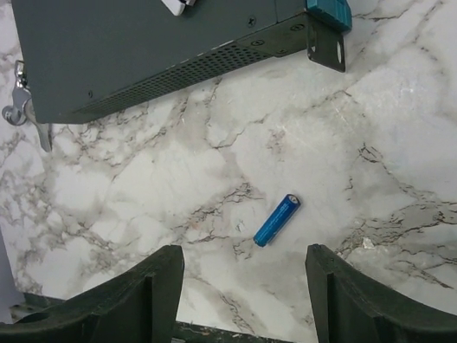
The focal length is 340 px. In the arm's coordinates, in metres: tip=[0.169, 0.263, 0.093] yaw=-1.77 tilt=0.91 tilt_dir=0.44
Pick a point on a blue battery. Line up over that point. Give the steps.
Blue battery: pixel (277, 220)
Spot straight below the gripper: (326, 222)
Gap right in the picture: about -0.029 m
Gap up in the picture: about -0.001 m
Picture right, in the arm's axes = (cos(yaw), sin(yaw)) = (cos(-1.77), sin(-1.77)) = (-0.198, -0.980)
Picture up, in the arm's axes = (-sin(yaw), cos(yaw)) = (0.980, -0.198)
Move = gap right * picture right + gap up * picture up = -0.029 * (-0.198, -0.980) + (-0.001) * (0.980, -0.198) = (0.005, 0.029) m
Target = tip + move = (0.169, 0.263) + (0.005, 0.029) = (0.174, 0.292) m
Length of the move = sqrt(0.005^2 + 0.029^2) = 0.029 m
Lined up before the move (within 0.02 m)? 0.029 >= 0.02, so no
